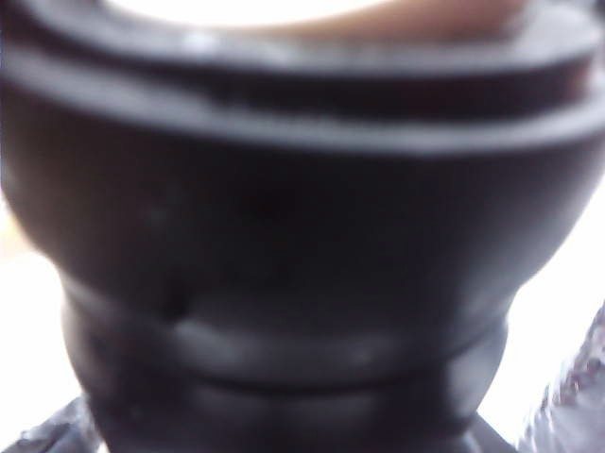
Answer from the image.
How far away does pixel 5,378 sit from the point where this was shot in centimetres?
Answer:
21.0 centimeters
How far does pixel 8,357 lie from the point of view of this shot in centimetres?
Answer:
22.3 centimeters
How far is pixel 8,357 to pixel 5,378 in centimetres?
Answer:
1.6 centimeters
